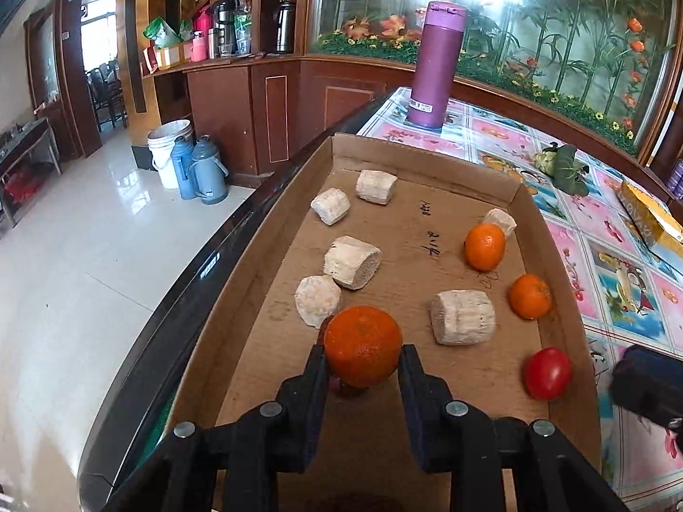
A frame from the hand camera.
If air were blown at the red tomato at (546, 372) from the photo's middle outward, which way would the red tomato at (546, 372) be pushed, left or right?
Right.
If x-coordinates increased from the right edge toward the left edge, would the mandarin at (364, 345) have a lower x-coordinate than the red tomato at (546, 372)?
No.
